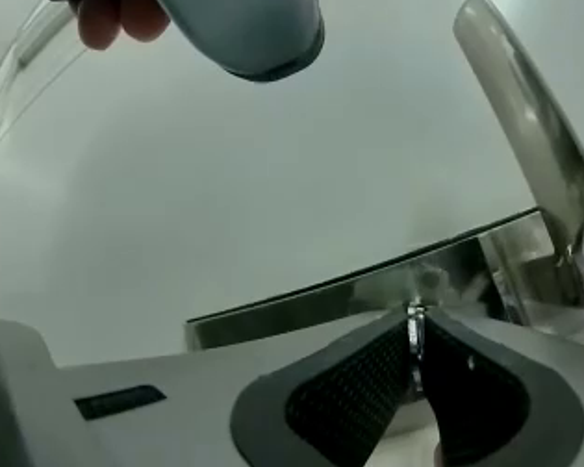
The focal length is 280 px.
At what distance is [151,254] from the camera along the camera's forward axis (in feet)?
0.712

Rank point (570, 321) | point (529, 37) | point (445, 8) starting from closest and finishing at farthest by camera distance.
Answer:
point (570, 321) → point (529, 37) → point (445, 8)

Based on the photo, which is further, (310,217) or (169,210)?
(169,210)

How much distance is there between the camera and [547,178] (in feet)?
0.198

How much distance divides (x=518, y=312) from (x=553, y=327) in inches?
0.76

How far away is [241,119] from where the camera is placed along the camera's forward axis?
20.4 centimetres

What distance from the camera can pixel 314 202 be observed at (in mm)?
165

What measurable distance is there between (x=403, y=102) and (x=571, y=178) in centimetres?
12.0

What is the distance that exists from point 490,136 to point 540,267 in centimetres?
8.1

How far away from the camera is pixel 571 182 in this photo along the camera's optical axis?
0.053 meters

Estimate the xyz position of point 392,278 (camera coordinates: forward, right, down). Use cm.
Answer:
(13.0, 4.6, 2.3)

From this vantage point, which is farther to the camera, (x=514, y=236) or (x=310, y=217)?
(x=310, y=217)

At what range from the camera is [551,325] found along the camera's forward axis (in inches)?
3.44

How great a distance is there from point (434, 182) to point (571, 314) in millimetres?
97

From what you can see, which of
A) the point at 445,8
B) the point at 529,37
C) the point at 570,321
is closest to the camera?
the point at 570,321

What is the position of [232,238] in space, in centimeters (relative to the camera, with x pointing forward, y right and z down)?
(18.5, -3.7, 0.3)

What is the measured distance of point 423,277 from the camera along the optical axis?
0.397 ft

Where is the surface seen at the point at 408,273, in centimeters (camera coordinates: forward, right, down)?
(12.5, 5.3, 2.0)

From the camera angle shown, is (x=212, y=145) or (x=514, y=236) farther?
(x=212, y=145)

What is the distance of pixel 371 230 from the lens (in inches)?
5.74

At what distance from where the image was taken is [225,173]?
0.654 ft

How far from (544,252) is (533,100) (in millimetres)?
70

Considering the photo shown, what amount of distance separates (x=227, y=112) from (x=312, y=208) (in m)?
0.111
